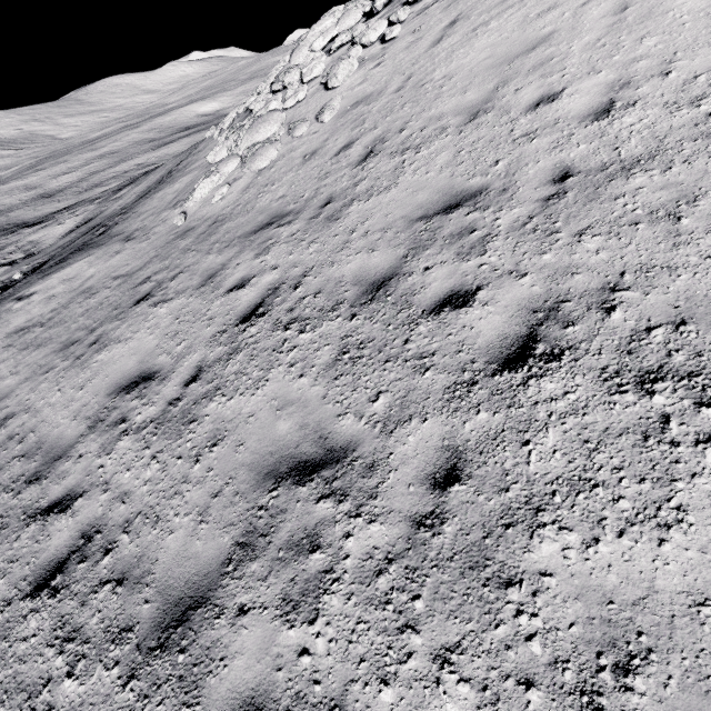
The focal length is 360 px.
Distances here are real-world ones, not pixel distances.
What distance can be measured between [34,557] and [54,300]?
989 cm

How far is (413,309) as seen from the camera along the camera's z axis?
436 centimetres

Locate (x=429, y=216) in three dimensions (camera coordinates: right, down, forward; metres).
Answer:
(1.11, -2.10, 5.34)

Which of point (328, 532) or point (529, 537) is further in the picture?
point (328, 532)

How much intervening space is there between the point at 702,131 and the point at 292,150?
8.49 m

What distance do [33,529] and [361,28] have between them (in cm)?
1542

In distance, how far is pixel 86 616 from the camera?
367 centimetres

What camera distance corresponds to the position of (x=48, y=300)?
1166 centimetres

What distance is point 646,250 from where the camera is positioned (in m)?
3.51

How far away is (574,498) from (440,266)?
304 cm

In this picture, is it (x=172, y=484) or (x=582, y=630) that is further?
(x=172, y=484)

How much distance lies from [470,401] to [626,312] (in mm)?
1603

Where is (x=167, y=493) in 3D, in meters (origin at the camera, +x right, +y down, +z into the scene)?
(-2.26, 1.66, 4.27)

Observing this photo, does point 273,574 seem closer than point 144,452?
Yes

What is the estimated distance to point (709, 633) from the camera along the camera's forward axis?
6.44ft

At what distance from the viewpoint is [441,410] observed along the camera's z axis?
11.1 feet

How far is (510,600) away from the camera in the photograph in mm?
2371

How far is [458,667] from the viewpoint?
228cm

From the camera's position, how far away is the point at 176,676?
2.96 metres

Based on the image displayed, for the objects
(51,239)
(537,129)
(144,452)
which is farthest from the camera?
(51,239)

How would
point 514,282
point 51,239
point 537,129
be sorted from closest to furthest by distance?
1. point 514,282
2. point 537,129
3. point 51,239

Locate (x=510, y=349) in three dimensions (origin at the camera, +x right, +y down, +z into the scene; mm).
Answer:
(1514, -60, 3473)

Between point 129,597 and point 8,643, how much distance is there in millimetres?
1627
